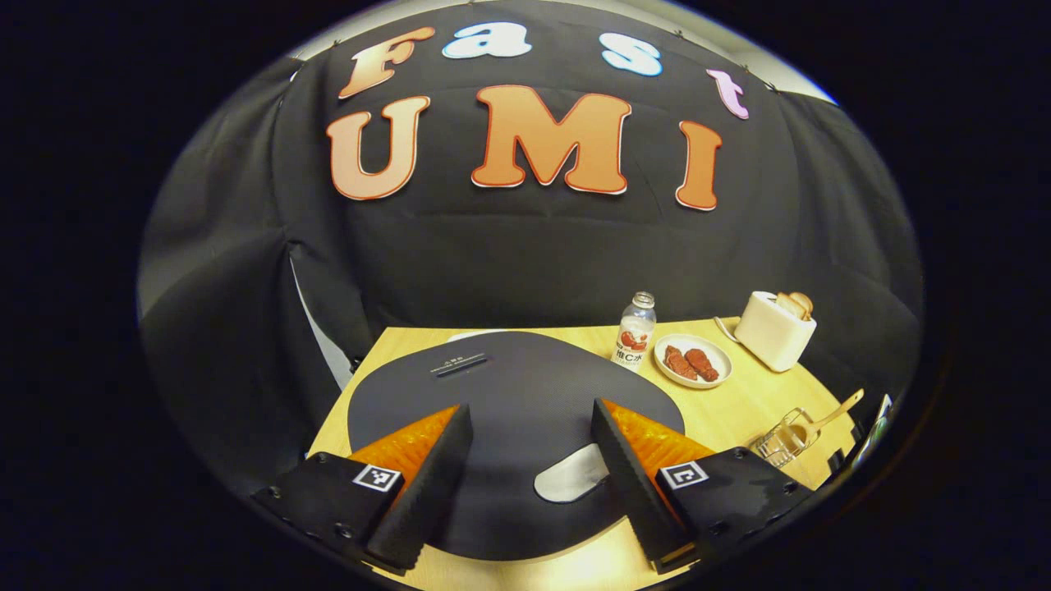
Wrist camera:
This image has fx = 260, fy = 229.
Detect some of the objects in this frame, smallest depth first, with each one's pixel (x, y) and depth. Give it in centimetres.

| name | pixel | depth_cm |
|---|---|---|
| plastic bottle | [635, 331] | 42.3 |
| orange letter | [518, 115] | 44.3 |
| white plate | [720, 360] | 48.3 |
| brown fried meat | [697, 359] | 49.7 |
| orange letter | [348, 177] | 50.1 |
| orange letter | [696, 191] | 53.5 |

